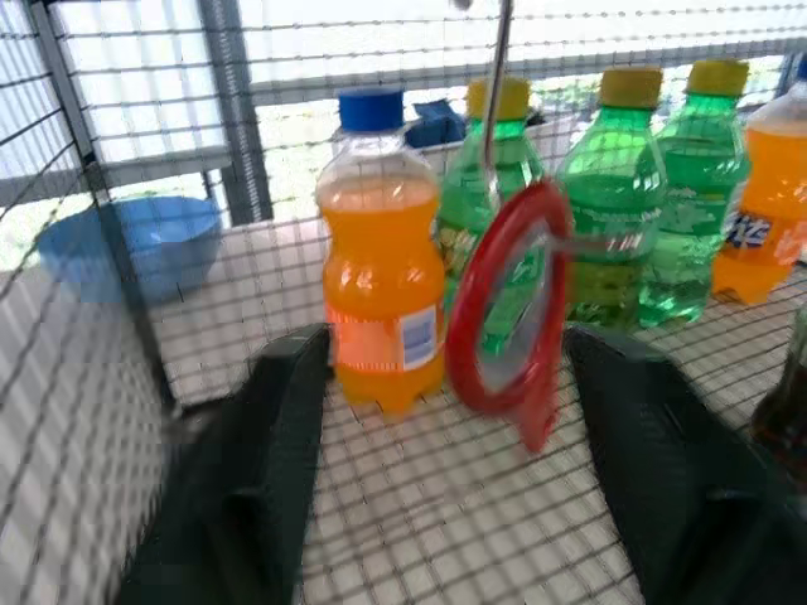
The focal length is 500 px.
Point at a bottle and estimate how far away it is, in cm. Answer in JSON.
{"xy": [376, 189], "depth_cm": 21.9}
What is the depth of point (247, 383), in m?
0.074
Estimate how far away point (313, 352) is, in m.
0.089
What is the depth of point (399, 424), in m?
0.279
